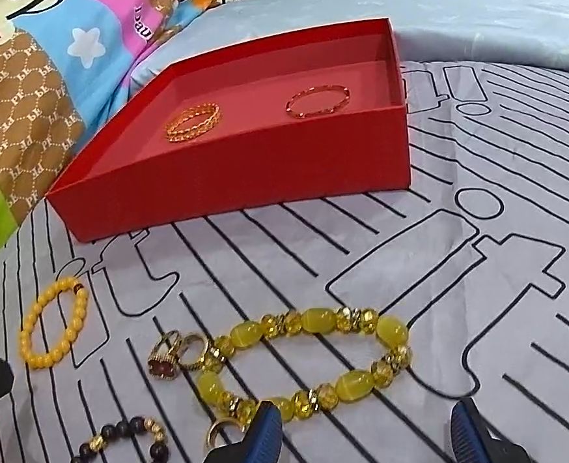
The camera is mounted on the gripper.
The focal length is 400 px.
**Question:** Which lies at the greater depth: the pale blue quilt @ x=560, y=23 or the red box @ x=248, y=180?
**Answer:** the pale blue quilt

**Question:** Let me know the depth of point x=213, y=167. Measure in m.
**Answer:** about 0.223 meters

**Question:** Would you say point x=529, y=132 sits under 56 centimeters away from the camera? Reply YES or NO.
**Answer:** YES

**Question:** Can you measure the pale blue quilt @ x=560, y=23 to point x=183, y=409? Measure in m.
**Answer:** about 0.518 meters

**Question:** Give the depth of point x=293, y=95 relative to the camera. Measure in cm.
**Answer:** about 36.3 centimeters

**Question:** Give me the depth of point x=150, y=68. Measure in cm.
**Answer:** about 51.3 centimeters

